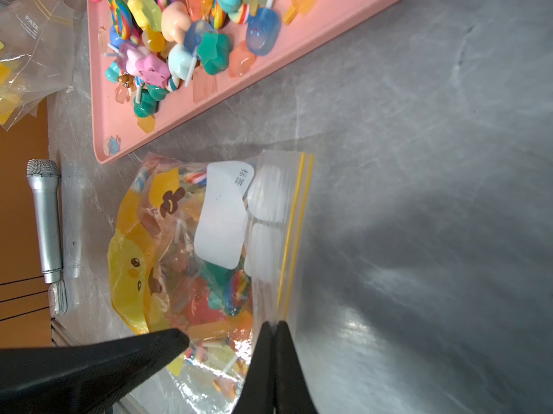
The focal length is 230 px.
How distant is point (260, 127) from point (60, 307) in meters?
0.59

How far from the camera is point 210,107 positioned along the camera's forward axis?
0.17m

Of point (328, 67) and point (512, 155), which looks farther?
point (328, 67)

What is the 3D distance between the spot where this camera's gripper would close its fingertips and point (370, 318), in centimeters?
4.5

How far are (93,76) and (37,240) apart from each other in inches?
19.06

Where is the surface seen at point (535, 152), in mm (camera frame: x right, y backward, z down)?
(83, -75, -16)

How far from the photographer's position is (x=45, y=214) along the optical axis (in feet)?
1.51

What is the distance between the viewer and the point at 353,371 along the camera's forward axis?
0.11m

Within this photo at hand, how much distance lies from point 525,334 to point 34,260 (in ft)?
2.69

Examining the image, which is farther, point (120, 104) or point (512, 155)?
point (120, 104)

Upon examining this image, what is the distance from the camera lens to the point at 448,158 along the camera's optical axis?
0.291ft

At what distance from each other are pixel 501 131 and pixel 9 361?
0.19m

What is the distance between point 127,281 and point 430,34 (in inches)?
9.12

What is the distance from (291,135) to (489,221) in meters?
0.09

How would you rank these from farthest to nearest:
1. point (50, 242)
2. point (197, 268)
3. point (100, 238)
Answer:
point (50, 242) → point (100, 238) → point (197, 268)

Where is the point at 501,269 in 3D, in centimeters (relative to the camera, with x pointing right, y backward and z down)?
(7.8, -8.1, 2.0)

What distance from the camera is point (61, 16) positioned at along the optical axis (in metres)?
0.35

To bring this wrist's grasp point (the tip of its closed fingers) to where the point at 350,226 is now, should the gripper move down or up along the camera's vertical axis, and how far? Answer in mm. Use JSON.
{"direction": "up", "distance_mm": 40}

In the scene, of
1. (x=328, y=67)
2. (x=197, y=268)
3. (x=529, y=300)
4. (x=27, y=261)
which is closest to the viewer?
(x=529, y=300)

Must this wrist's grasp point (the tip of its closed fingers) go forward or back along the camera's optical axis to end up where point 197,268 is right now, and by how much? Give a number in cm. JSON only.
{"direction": "forward", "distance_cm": 5.1}

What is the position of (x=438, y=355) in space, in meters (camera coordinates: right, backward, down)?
(0.064, -0.093, 0.055)

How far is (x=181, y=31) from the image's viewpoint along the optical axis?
15.6 centimetres

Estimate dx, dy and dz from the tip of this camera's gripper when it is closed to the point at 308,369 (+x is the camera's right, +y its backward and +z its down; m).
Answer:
(0.018, -0.033, 0.034)

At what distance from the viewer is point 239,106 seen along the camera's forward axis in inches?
6.11

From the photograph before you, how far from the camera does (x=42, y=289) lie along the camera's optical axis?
567 mm

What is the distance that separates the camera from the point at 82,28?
1.202 feet

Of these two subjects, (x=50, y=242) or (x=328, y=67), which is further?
(x=50, y=242)
